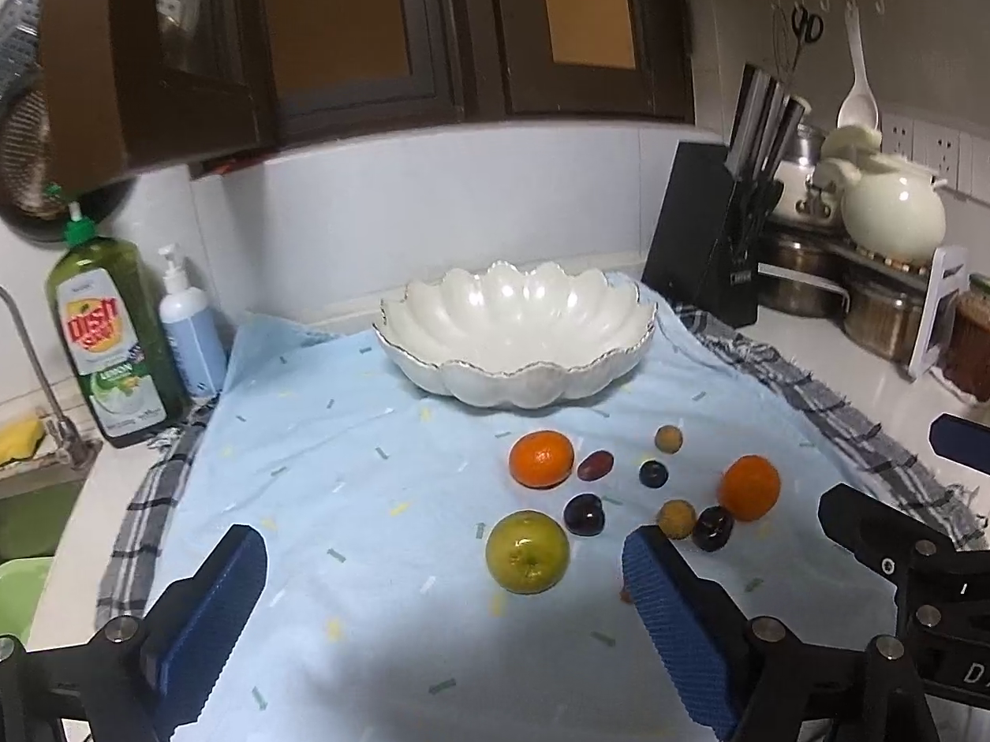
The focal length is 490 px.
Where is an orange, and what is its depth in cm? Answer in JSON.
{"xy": [539, 464], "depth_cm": 33.0}
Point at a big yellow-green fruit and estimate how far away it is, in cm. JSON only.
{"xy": [526, 549], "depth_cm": 25.3}
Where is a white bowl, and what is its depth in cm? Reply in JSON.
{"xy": [491, 339], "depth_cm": 55.3}
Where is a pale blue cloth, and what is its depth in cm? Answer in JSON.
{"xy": [399, 723], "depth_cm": 19.9}
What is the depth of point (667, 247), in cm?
57.8
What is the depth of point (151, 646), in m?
0.064
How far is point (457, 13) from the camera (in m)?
0.513
